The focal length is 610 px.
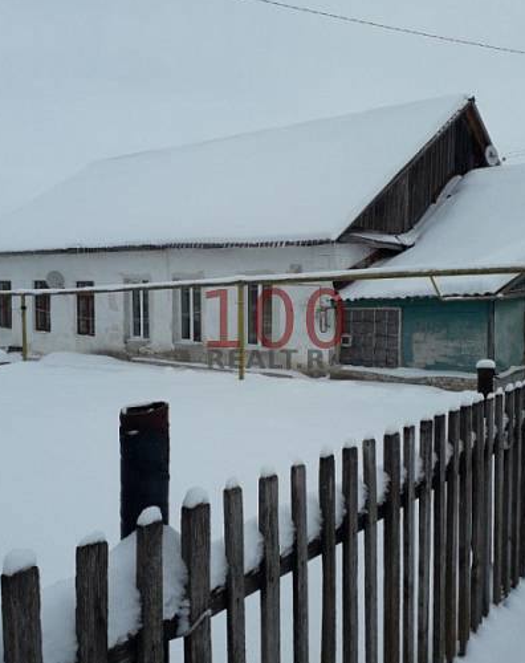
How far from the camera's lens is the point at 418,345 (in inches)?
490

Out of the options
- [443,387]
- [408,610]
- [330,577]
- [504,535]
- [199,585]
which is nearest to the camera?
[199,585]

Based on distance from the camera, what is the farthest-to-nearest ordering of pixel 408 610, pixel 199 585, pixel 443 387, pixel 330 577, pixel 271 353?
1. pixel 271 353
2. pixel 443 387
3. pixel 408 610
4. pixel 330 577
5. pixel 199 585

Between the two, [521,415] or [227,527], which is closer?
[227,527]

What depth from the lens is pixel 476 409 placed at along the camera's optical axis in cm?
295

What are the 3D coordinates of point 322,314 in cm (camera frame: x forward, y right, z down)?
(1337, 133, -37)

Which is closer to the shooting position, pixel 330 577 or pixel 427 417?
pixel 330 577

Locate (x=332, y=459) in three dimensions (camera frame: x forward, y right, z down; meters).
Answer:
(1.99, 0.23, 0.42)

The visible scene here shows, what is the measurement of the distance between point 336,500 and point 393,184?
1337cm

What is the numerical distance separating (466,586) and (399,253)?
12.4 meters

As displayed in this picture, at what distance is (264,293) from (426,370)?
4.06m

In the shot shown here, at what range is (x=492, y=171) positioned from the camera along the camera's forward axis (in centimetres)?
1711

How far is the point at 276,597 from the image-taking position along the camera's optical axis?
1.79m

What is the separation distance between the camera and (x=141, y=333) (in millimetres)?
16616

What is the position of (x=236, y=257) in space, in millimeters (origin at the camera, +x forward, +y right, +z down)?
(14418, -614, -1750)

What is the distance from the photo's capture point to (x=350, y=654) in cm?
215

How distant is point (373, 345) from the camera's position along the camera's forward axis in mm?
12981

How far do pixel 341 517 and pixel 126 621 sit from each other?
0.91m

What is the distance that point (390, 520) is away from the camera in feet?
7.72

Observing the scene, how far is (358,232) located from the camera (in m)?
13.7

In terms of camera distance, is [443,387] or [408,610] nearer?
[408,610]

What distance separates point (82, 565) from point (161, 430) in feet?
2.25

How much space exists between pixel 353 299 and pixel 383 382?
6.07ft
